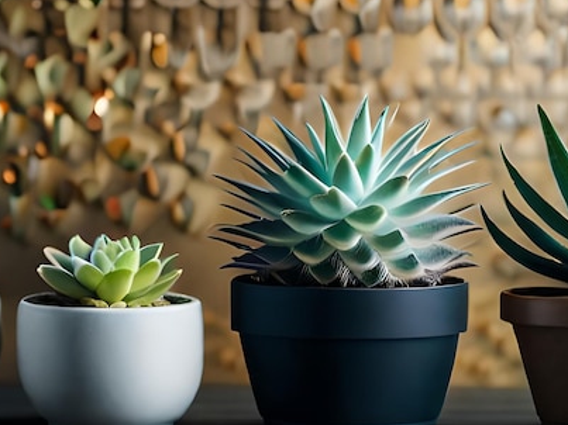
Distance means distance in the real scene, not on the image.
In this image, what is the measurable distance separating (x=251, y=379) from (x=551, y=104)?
37cm

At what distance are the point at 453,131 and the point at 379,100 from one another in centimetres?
7

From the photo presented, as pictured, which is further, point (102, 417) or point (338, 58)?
point (338, 58)

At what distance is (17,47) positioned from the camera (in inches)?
39.3

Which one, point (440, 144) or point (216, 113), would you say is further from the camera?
point (216, 113)

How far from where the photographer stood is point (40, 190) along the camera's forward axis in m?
1.00

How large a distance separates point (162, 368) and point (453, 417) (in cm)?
24

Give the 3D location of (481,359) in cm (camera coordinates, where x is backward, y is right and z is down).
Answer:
(-100, 17, 13)

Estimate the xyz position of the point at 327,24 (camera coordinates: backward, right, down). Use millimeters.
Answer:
(-998, 38, -163)

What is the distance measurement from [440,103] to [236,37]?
19 cm

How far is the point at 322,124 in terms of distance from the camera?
1002mm

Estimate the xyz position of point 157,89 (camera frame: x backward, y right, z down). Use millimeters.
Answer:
(-999, -110, -107)

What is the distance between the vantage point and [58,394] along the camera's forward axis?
0.79 metres

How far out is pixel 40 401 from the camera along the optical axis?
81cm

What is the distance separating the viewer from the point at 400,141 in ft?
2.70

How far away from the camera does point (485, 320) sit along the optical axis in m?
1.00

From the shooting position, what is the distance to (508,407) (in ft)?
3.04

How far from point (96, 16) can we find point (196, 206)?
0.61 ft

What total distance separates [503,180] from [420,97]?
0.33 feet

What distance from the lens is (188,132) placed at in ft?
3.28
